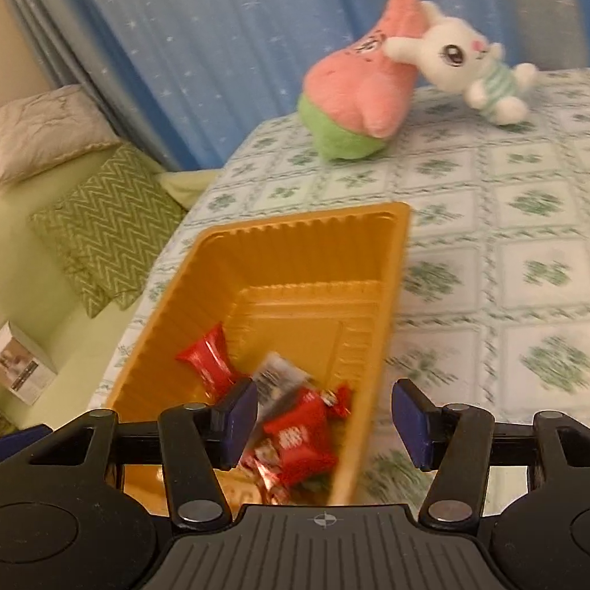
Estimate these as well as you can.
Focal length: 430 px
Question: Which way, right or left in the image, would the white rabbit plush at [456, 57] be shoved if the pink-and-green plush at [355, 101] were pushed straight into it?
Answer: Right

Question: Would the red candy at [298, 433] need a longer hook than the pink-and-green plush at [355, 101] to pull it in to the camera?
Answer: No

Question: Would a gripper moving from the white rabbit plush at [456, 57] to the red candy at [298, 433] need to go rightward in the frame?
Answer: No

